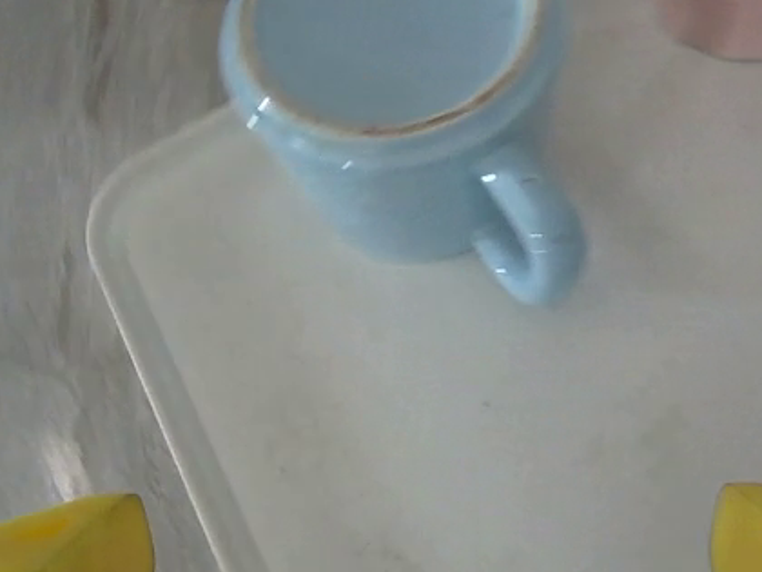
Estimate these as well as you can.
Slicing the image top to bottom at a point between the handle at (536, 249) and the light blue ribbed mug, would the handle be in the right or left half?
right
If you widened the canvas to add room next to the light blue ribbed mug on the side away from the handle, which edge would you extend, left or right?
left
Cropping slivers off the image's lower edge, which object is lost sooner, the light blue ribbed mug or the handle?
the handle
